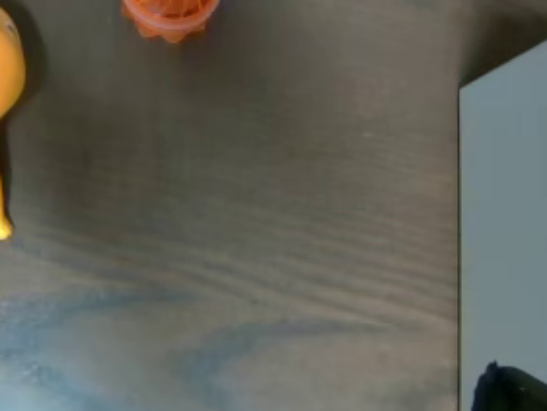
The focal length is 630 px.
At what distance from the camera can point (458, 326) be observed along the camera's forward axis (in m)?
0.350

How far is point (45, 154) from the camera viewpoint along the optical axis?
11.80 inches

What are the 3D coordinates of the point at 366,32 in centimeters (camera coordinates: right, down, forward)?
(5.0, -9.6, 35.8)

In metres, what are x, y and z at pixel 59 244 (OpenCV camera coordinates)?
(-0.104, 0.019, 0.296)

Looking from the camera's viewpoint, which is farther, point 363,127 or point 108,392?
point 363,127

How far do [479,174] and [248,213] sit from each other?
11.9 cm

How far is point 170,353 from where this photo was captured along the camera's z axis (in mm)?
305

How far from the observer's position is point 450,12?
1.229 feet

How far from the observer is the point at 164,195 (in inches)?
12.37

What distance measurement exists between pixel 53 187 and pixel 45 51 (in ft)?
0.233

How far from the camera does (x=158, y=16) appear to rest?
0.303m

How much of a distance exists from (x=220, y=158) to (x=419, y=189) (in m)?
0.109

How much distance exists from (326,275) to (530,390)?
24.6 cm

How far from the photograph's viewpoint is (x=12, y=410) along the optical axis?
28.1 centimetres

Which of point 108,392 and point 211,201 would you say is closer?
point 108,392

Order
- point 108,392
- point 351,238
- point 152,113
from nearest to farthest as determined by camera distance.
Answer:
point 108,392, point 152,113, point 351,238

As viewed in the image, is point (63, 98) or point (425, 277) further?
point (425, 277)

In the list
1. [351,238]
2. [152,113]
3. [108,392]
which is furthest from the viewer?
[351,238]

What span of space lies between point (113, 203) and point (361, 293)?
0.134 metres

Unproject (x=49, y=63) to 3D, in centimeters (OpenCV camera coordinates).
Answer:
(-11.4, -7.2, 30.6)

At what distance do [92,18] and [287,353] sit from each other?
197mm

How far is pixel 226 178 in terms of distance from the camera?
0.324 metres

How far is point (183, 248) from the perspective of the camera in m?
0.313
